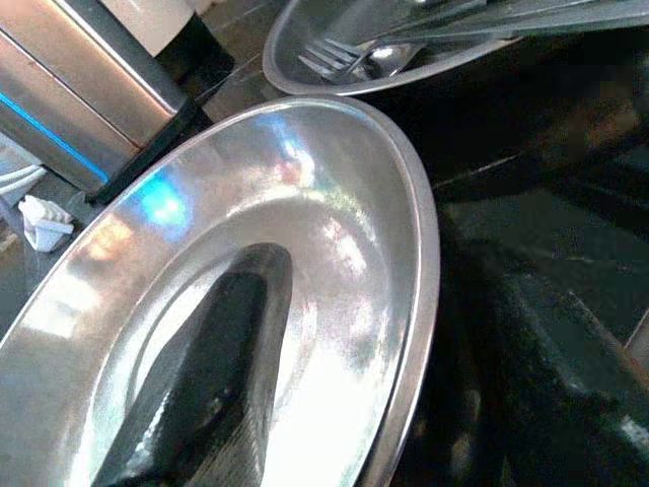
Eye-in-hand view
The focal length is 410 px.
distance from camera to pixel (313, 186) in centimeters? Round it. Leave out the unit.
=> 15
what's the gap in depth from pixel (21, 79) to pixel (25, 251)
Report lengths in centimeters. Round it. Leave out the unit.
=> 8
Judging by depth only, is pixel (120, 102) nearer to the viewer than pixel (294, 53)?
=> no
How far off is pixel (524, 395) from whoever took this picture in centimeters? Round it. Leave out the unit.
=> 6
How far is pixel (158, 15) away from pixel (524, 395) in centimeters? Round it. Leave out the unit.
=> 41
